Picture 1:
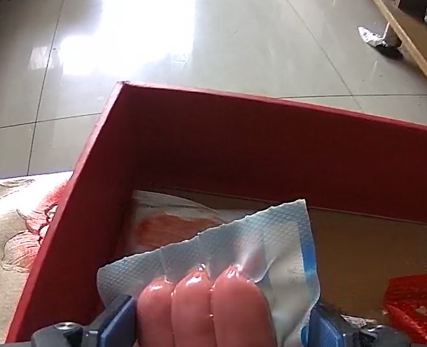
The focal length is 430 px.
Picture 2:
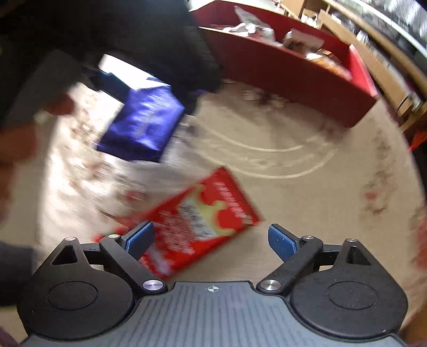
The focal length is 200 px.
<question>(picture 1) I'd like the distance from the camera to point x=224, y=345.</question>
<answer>12.2 centimetres</answer>
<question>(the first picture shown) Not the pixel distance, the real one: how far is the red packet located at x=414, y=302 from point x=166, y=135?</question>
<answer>15.4 centimetres</answer>
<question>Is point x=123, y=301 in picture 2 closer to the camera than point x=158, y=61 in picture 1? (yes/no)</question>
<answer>yes</answer>
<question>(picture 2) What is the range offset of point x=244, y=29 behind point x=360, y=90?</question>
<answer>3.7 centimetres</answer>
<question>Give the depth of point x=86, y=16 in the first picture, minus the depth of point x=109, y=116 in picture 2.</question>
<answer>76.3 centimetres</answer>
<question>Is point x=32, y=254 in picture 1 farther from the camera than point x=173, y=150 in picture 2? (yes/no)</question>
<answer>yes</answer>
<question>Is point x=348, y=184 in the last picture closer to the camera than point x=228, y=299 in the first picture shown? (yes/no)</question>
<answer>no</answer>
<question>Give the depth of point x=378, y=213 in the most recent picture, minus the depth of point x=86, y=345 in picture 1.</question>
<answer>8.1 centimetres</answer>
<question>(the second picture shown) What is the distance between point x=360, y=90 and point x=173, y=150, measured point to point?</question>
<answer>24.1 centimetres</answer>
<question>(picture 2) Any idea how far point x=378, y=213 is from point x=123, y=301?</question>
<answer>26.4 centimetres</answer>
